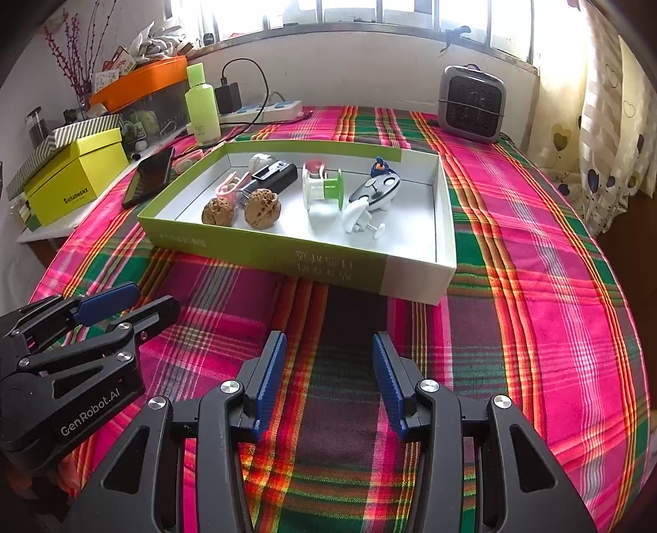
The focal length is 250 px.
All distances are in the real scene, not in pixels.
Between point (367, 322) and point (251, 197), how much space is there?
122 mm

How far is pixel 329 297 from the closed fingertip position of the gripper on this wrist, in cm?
3.3

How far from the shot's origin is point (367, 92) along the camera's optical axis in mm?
499

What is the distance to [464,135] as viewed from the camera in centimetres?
34.2

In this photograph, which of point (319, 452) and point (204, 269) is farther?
point (204, 269)

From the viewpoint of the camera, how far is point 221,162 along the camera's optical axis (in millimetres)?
259

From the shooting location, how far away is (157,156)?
33.2cm

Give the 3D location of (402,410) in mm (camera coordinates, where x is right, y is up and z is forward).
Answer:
(24, -43, 70)

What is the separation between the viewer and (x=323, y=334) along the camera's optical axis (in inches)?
5.45

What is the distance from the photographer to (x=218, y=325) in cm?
14.4

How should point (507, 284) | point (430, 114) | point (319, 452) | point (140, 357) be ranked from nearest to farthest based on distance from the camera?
1. point (319, 452)
2. point (140, 357)
3. point (507, 284)
4. point (430, 114)

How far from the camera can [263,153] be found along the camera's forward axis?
25.4 cm

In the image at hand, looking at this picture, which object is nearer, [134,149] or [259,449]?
[259,449]

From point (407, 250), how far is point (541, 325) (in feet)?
0.381

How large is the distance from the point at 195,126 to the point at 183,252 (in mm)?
296

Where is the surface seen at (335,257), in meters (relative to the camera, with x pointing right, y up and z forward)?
(0.005, 0.010, 0.136)

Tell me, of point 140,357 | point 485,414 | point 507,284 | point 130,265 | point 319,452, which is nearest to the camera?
point 485,414

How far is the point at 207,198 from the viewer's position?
9.26 inches

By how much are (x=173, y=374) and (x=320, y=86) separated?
25.80 inches

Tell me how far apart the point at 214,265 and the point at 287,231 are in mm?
62

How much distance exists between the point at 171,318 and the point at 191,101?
0.377 meters

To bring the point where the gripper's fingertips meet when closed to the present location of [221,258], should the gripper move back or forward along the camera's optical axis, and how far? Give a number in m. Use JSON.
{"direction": "forward", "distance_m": 0.044}

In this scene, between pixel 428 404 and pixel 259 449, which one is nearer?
pixel 428 404

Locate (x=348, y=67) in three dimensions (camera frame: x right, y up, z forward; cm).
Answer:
(5.1, 50.1, 45.5)

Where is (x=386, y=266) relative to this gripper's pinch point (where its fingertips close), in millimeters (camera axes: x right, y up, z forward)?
(30, 41, 1)

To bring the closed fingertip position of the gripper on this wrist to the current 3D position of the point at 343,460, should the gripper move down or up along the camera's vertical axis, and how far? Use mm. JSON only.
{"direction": "down", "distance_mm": 50}

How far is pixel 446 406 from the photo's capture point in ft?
0.215
